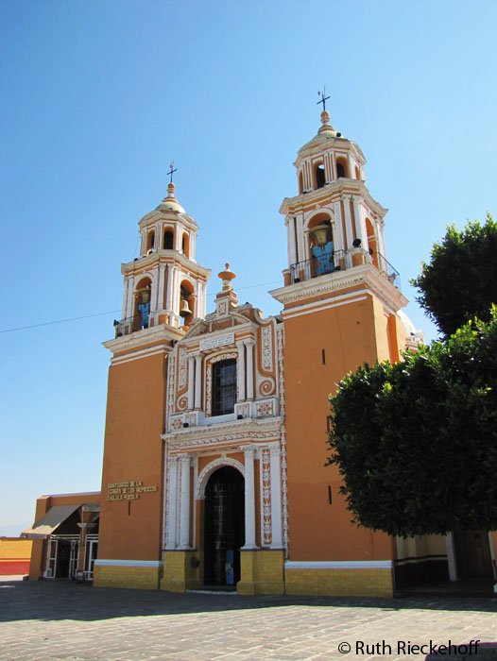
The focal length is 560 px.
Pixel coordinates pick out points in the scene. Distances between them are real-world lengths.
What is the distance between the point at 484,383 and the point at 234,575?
12972 millimetres

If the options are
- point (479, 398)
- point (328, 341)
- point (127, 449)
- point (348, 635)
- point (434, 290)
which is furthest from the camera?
point (127, 449)

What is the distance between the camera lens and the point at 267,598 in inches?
582

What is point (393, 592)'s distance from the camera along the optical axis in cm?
1368

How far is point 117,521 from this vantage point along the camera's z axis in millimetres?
19969

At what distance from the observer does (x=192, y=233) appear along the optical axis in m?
24.8

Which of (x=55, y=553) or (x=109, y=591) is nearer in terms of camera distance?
(x=109, y=591)

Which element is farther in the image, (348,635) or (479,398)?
(348,635)

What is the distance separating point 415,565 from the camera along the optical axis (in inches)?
610

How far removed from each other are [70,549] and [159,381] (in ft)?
29.9

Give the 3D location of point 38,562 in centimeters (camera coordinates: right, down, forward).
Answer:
(-883, 975, 2361)

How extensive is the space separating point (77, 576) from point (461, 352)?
1940cm

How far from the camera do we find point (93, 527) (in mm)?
22234

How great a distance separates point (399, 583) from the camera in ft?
46.6

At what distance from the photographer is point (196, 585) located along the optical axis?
17.6 meters

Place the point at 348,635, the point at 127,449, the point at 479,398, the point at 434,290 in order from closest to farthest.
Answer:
the point at 479,398 < the point at 348,635 < the point at 434,290 < the point at 127,449

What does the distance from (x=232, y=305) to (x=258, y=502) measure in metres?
7.04

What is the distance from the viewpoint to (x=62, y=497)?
25.6 meters

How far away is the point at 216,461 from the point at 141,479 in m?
3.21

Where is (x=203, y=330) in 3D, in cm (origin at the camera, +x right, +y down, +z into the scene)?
(-163, 2, 2045)

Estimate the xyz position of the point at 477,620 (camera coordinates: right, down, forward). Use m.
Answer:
(3.81, 4.83, 9.34)

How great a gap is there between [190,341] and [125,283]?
5.26m

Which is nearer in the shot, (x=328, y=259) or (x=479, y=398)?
(x=479, y=398)
